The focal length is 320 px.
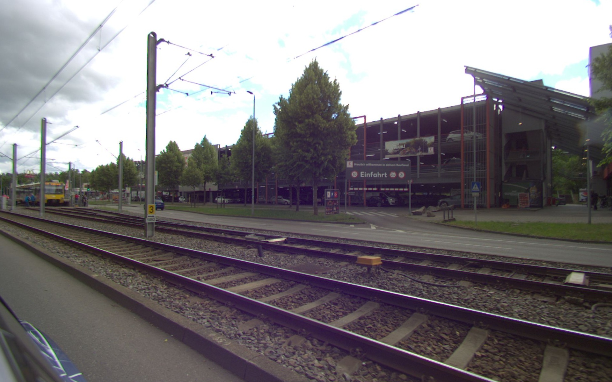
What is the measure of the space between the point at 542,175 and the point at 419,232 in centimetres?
2683

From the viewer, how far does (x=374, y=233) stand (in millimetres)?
15094

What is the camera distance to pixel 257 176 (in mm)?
35231

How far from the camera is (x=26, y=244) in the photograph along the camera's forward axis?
351 inches

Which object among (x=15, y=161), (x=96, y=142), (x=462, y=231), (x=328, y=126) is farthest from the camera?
(x=15, y=161)

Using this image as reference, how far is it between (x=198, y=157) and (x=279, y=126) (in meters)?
28.0

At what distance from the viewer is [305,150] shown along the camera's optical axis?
1014 inches

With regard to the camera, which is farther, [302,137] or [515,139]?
[515,139]

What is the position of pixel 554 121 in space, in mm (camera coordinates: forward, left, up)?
(33572, -26749, 6996)

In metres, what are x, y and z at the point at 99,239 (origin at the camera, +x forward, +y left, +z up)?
(11.11, 7.03, -1.70)

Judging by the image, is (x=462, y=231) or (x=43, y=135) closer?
(x=462, y=231)

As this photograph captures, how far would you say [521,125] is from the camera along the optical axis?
3568 centimetres

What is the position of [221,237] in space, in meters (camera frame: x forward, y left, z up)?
(10.74, 2.71, -1.58)

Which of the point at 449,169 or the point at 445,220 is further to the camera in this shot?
the point at 449,169

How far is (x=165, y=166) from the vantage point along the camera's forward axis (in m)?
56.9

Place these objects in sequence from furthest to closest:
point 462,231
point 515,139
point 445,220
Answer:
point 515,139, point 445,220, point 462,231

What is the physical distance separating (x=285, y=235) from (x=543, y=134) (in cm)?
3743

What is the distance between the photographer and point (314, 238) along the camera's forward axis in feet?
36.2

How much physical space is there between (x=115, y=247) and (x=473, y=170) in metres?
34.3

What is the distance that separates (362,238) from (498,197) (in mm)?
31479

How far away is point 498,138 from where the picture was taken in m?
36.1

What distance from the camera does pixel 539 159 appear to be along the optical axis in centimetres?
3469

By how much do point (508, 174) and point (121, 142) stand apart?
148 feet
